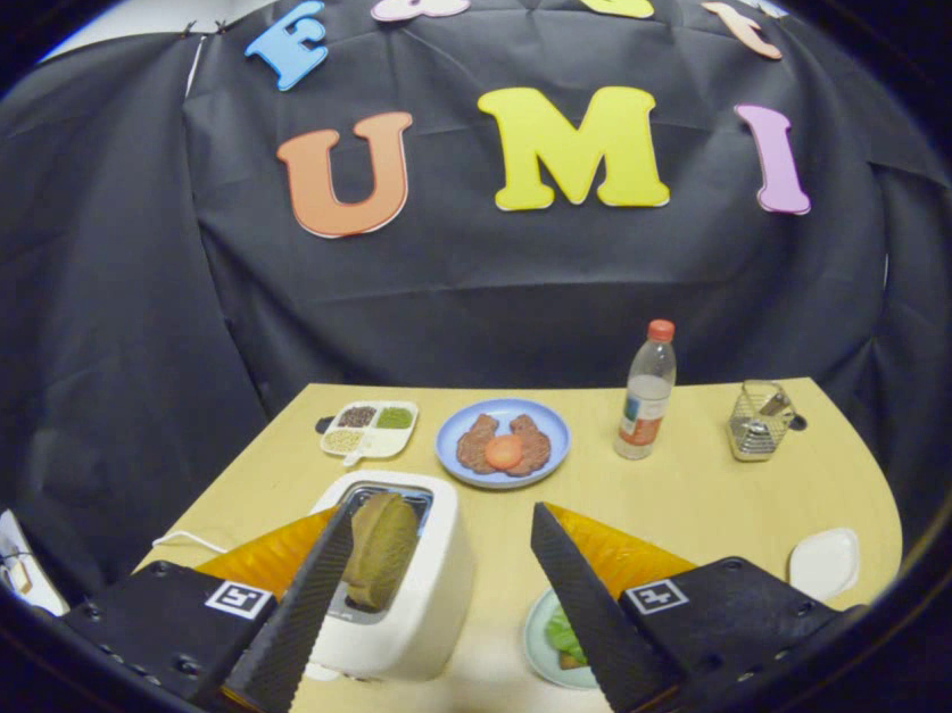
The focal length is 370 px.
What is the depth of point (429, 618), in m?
0.179
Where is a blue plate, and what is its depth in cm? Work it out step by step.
Location: (503, 408)
Opposite edges: (436, 443), (569, 443)
Apparent size = 569 − 436 = 133 px
Physical size ≈ 20.8 cm
Depth = focal length × physical size ÷ apparent size = 370 × 20.8 ÷ 133 = 57.9 cm
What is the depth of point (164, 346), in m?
0.672
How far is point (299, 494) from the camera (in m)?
0.482
